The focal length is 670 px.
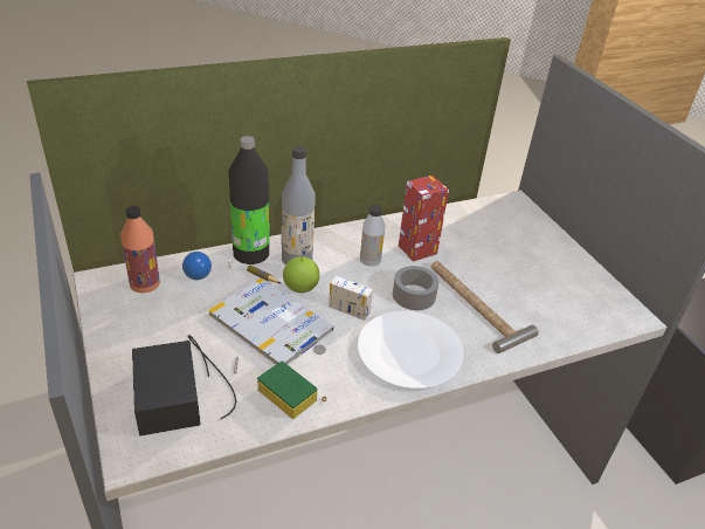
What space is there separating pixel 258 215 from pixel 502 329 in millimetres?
599

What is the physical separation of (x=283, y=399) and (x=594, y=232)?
92.8 cm

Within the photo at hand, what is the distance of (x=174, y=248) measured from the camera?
1.89 metres

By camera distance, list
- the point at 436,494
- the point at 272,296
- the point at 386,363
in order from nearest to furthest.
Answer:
the point at 386,363
the point at 272,296
the point at 436,494

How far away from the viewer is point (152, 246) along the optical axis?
1456mm

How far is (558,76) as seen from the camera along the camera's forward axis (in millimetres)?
1714

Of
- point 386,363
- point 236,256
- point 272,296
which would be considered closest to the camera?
point 386,363

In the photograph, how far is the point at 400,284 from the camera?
1514 mm

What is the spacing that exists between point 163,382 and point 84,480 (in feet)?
0.71

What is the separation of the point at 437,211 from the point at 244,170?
0.46m

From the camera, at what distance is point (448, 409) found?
2093 millimetres

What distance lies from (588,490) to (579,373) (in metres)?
0.34

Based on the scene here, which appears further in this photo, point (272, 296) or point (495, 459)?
point (495, 459)

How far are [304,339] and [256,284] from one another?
0.20 meters

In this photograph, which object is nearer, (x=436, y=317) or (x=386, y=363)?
(x=386, y=363)

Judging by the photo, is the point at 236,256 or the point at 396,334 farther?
the point at 236,256

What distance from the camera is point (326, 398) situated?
4.270ft

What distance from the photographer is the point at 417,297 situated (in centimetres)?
149.9

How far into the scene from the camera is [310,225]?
155.1 centimetres

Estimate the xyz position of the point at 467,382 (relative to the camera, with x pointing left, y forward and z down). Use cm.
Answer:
(-23.2, 136.5, 23.8)

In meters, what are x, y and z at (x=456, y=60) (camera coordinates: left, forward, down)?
(-0.290, 1.869, -0.568)

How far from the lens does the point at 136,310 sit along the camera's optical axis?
1.46 meters

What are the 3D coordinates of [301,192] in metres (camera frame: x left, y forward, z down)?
(0.114, 1.490, -0.159)
